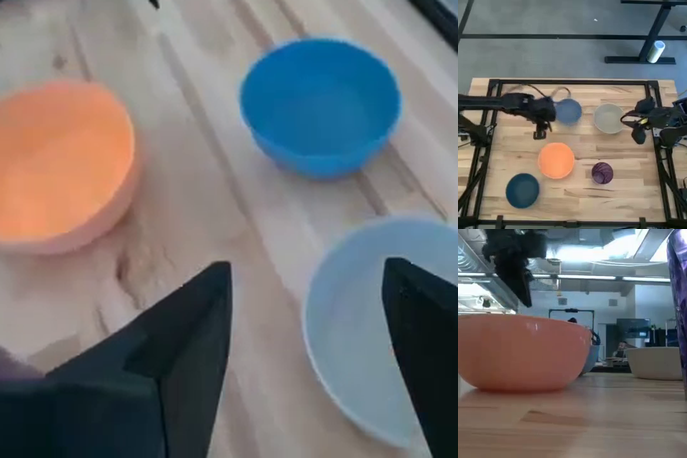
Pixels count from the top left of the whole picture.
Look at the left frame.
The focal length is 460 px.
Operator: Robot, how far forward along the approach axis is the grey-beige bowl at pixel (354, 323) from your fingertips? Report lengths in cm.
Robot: 23.9
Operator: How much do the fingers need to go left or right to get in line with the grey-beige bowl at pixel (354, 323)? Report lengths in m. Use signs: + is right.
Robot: +0.059
